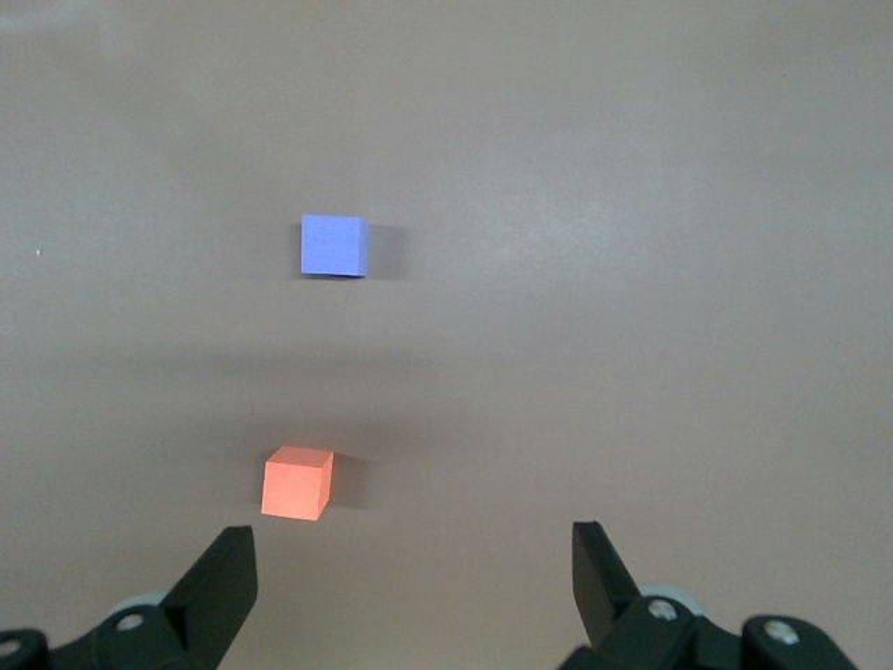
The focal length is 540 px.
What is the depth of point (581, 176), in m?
0.598
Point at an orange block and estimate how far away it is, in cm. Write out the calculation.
Pixel: (296, 473)
Edges: (294, 517), (300, 449)
Span in the image = sqrt((300 - 294)^2 + (517 - 449)^2) = 68 px
Physical span: about 7.5 cm
Distance from the camera = focal length * physical span / span in the image = 540 * 7.5 / 68 = 59.6 cm
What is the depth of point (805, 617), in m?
0.648
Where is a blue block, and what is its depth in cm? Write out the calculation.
Pixel: (332, 240)
Edges: (302, 246), (367, 246)
Span in the image = 367 - 302 = 65 px
Physical span: about 6.7 cm
Distance from the camera = focal length * physical span / span in the image = 540 * 6.7 / 65 = 55.7 cm
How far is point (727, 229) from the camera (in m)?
0.601
